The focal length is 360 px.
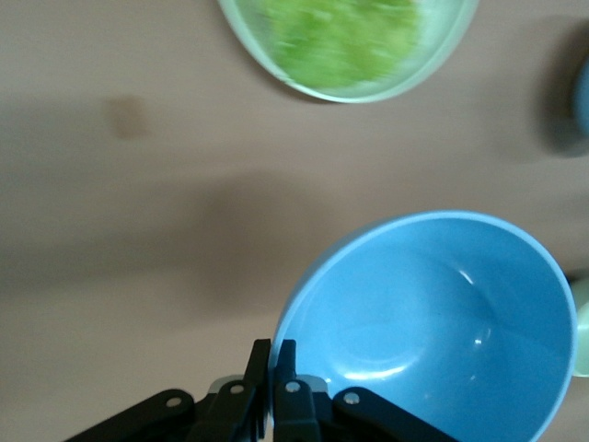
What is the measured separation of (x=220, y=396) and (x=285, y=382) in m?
0.022

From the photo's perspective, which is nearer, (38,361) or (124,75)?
(124,75)

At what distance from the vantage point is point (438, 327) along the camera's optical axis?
0.185 meters

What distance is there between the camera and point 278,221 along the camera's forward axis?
325 mm

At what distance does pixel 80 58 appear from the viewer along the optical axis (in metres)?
0.245

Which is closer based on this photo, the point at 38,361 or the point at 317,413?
the point at 317,413

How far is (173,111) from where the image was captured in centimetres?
27.2

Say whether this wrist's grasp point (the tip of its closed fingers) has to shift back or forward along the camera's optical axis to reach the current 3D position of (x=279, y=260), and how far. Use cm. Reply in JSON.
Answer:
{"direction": "forward", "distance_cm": 17.5}

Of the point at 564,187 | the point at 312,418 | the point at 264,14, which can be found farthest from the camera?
the point at 564,187

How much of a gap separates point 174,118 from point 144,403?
0.220m

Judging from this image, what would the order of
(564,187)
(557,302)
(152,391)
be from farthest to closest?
1. (564,187)
2. (152,391)
3. (557,302)

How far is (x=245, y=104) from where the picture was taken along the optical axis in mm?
283

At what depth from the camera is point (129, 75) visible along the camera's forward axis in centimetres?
25.6

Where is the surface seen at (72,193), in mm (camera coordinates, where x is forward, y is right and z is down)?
(273, -174, -24)

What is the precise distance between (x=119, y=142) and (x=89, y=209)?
0.059 m

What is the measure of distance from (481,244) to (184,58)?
235 mm

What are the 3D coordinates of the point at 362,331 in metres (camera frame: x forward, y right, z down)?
(0.183, 0.033, 0.055)

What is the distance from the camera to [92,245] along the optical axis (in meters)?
0.291

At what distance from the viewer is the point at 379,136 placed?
12.64 inches

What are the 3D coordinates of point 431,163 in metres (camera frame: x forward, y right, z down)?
(0.344, 0.129, -0.060)

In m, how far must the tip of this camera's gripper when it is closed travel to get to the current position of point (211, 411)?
0.065

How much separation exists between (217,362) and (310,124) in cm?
25.1

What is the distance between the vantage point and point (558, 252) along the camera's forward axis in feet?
1.413

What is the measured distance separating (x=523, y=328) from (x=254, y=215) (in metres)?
0.216

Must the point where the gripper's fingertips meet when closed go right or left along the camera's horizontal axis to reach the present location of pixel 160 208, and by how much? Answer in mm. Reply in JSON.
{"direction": "left", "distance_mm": 103}

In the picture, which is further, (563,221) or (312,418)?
(563,221)

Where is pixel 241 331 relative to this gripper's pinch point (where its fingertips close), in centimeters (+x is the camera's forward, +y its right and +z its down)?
(19.3, -4.6, 4.5)
